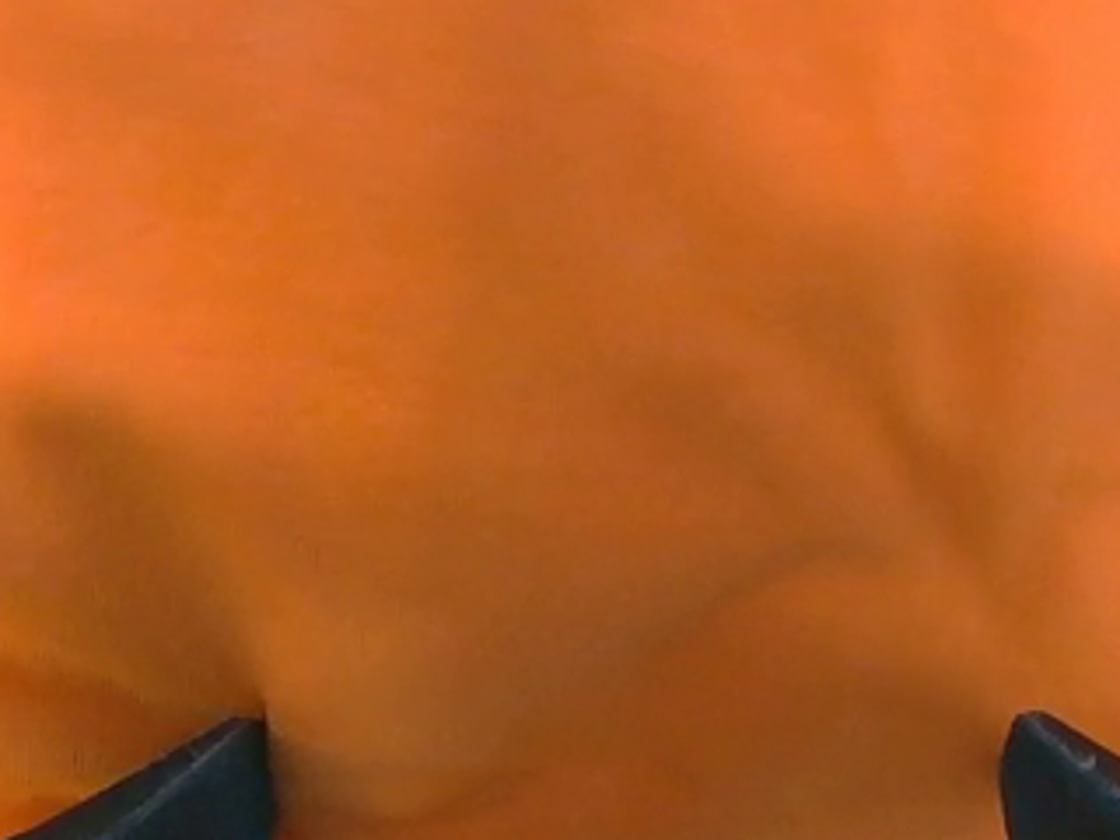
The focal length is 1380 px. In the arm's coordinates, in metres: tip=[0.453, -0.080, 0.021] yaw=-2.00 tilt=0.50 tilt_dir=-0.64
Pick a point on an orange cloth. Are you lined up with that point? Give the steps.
Orange cloth: pixel (642, 271)
Where the gripper would land: (635, 738)
Gap right in the picture ≈ 0.001 m
Gap up in the picture ≈ 0.051 m
Picture right, in the arm's axes = (cos(yaw), sin(yaw)) = (cos(-2.00), sin(-2.00)) = (-0.416, -0.909)
Picture up, in the arm's axes = (-sin(yaw), cos(yaw)) = (0.909, -0.416)
Move = gap right · picture right + gap up · picture up = 0.001 · (-0.416, -0.909) + 0.051 · (0.909, -0.416) = (0.046, -0.022) m
Goal = tip + move = (0.453, -0.080) + (0.046, -0.022) = (0.499, -0.102) m
Distance to move = √(0.046² + (-0.022)²) = 0.051 m
Lined up (within 0.02 m)? 0.051 ≥ 0.02, so no
